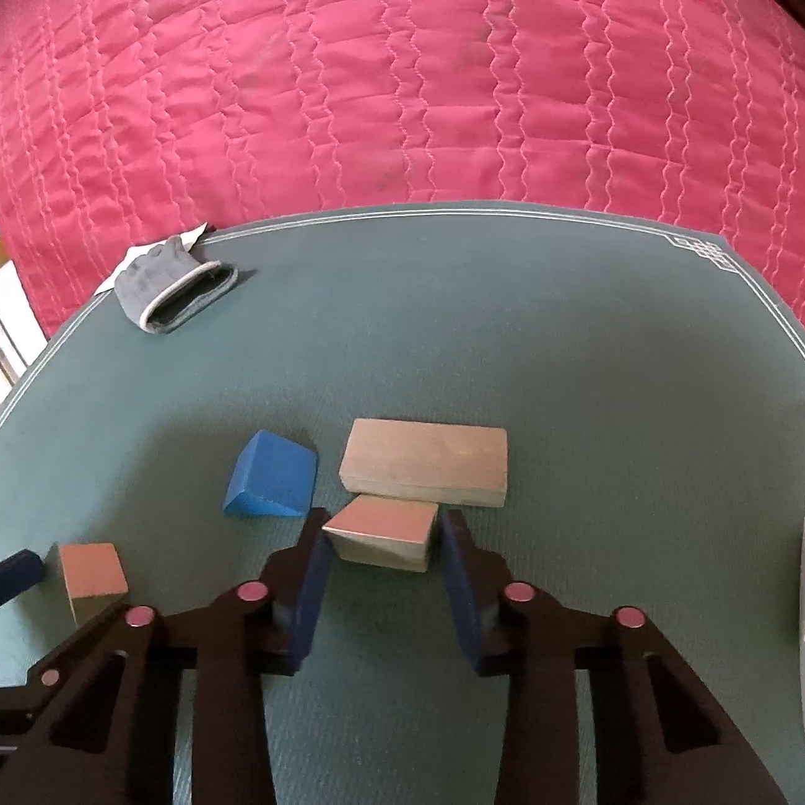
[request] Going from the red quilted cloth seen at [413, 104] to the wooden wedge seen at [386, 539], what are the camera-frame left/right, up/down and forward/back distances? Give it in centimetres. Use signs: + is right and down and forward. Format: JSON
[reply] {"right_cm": -3.1, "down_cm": 35.5, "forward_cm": -18.2}
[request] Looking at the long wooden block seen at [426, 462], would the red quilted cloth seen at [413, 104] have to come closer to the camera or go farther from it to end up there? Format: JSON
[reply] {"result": "closer"}
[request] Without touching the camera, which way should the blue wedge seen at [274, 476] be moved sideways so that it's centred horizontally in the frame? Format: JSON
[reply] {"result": "right"}
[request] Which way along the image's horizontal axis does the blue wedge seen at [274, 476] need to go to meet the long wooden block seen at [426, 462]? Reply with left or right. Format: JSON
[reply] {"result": "right"}
